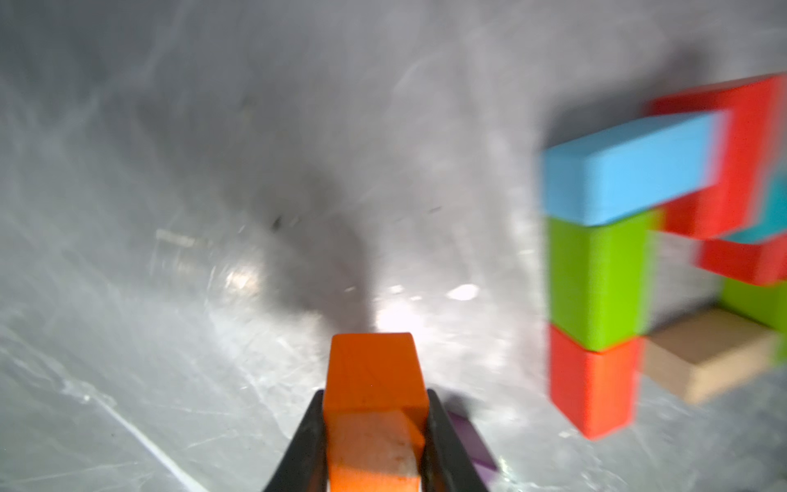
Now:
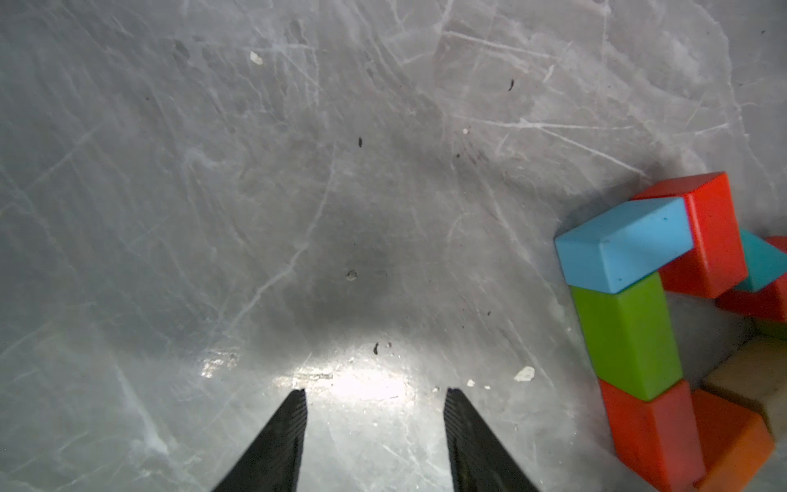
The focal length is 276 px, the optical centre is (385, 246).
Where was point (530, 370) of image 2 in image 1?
[471, 289]
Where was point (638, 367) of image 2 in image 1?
[592, 303]
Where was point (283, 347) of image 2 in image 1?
[141, 190]
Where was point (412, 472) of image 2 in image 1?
[312, 373]
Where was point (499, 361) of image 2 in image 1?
[437, 270]
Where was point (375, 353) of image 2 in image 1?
[277, 226]
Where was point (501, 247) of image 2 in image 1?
[469, 124]
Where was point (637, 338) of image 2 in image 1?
[602, 268]
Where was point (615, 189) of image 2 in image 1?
[634, 84]
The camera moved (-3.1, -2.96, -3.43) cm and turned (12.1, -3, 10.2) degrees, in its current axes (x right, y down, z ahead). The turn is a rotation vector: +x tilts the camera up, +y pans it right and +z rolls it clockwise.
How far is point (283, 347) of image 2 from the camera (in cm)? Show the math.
In image 1: (141, 190)
Lens distortion: small
Without the rotation = (141, 190) rotated by (-12.1, 3, -10.2) degrees = (166, 290)
Parallax in x = 166 − 283 = -117 px
Pixels from centre = 166 − 385 = -219 px
Depth = (focal length × move right − pixels from centre × move ahead) / parallax = (276 × (-3.1) − (-219) × (-3.43)) / (-117) = (-855.6 − 751.17) / (-117) = -1606.77 / (-117) = 13.7 cm
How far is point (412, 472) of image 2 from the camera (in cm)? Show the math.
In image 1: (312, 373)
Lens distortion: small, but non-square pixels can throw off triangulation
Estimated depth ≈ 15.4 cm
